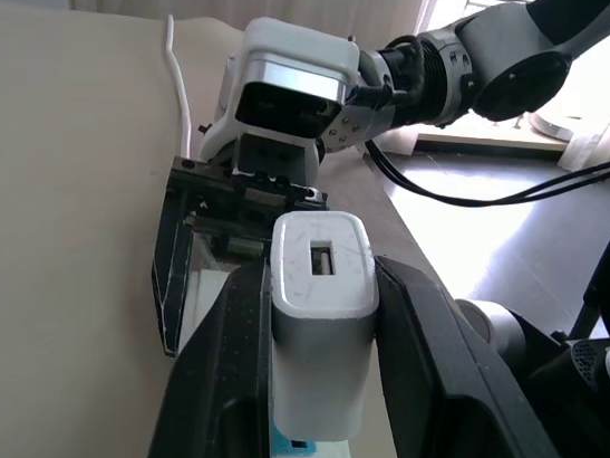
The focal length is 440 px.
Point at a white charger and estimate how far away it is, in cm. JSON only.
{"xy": [321, 322], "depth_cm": 8.5}
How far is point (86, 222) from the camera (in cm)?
25.0
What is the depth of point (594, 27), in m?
0.27
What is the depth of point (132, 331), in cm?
19.6
